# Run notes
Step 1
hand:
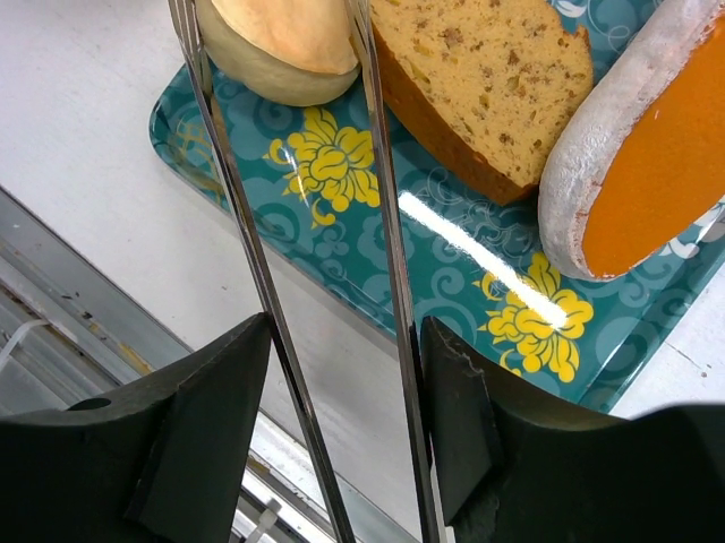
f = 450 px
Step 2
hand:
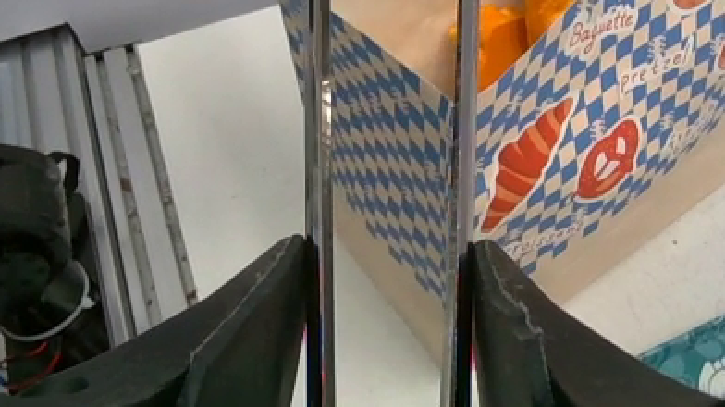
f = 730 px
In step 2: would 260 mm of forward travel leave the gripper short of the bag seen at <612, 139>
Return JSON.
{"result": false}
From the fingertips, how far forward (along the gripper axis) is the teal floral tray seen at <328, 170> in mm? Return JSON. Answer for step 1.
{"result_mm": 105}
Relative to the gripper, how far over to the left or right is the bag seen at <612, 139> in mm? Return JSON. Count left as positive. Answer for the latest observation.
{"left_mm": -107}
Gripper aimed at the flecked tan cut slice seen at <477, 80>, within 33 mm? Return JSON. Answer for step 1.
{"result": false}
